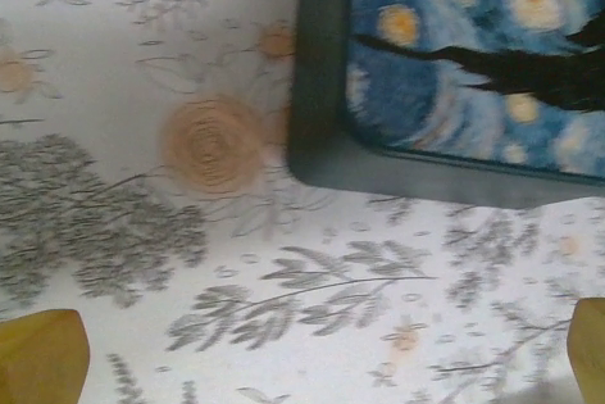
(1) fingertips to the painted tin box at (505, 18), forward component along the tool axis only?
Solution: 9.6 centimeters
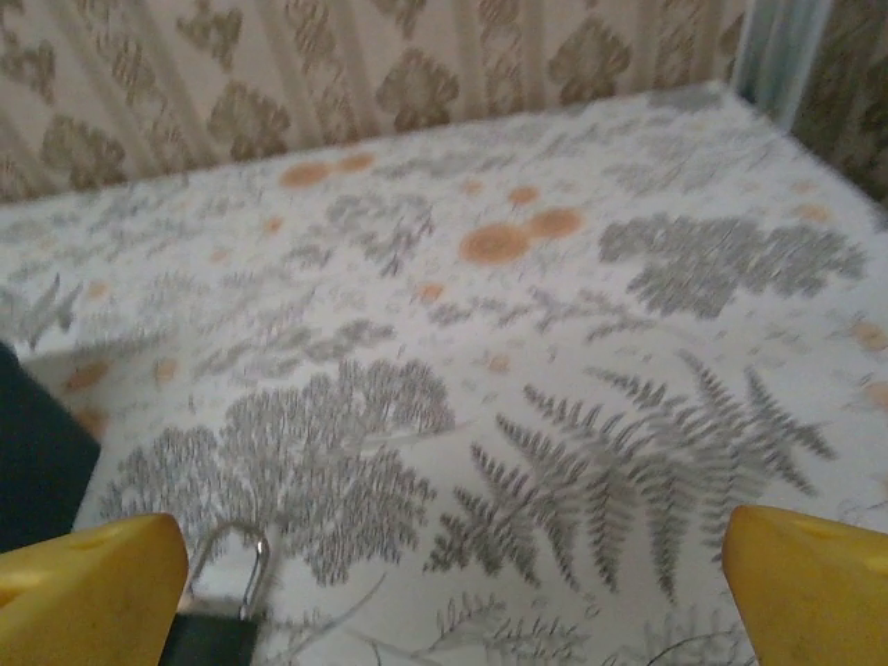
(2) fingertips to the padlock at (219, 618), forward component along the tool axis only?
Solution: 5.3 centimeters
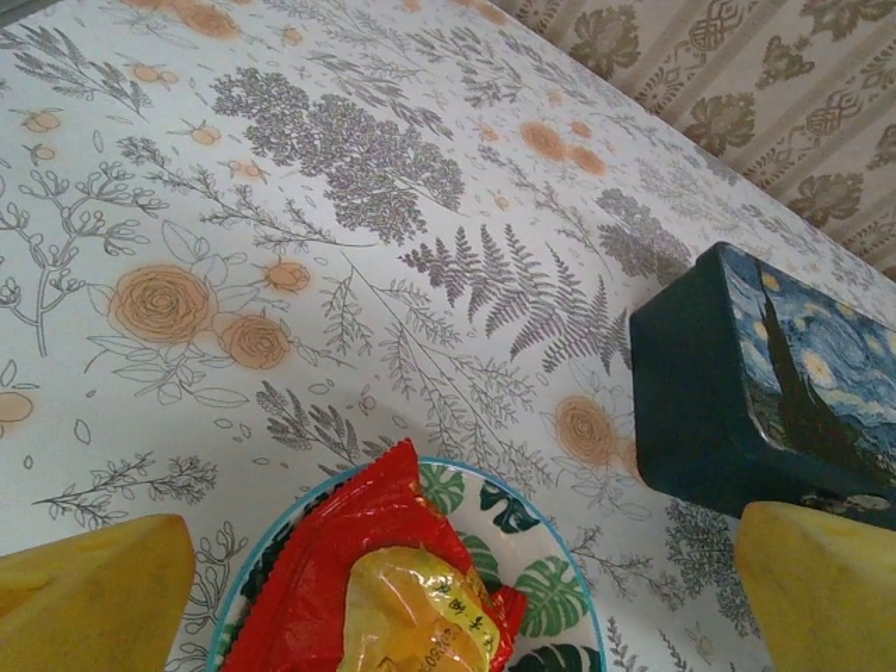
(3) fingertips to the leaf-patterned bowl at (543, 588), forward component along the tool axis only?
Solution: 6.6 centimeters
